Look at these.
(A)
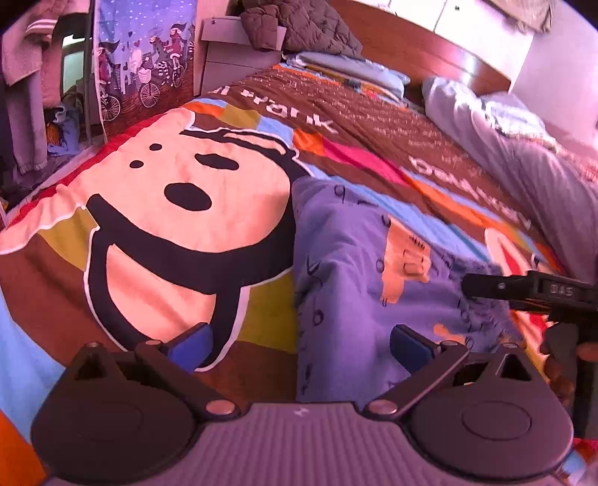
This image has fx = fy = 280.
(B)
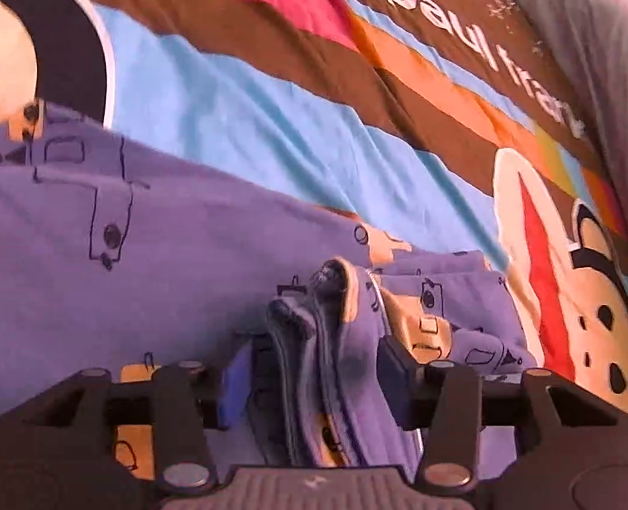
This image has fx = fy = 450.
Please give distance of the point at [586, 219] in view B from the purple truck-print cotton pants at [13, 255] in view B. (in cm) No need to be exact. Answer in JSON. {"estimate_cm": 52}
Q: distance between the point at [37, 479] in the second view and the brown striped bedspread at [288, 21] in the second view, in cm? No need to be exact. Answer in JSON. {"estimate_cm": 28}
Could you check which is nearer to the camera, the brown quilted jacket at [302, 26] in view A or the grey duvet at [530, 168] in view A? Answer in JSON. {"estimate": "grey duvet"}
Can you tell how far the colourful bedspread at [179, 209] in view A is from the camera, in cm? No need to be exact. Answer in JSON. {"estimate_cm": 20}
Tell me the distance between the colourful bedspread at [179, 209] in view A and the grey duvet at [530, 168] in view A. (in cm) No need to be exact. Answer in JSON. {"estimate_cm": 85}
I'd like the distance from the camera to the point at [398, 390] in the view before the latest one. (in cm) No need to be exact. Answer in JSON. {"estimate_cm": 7}
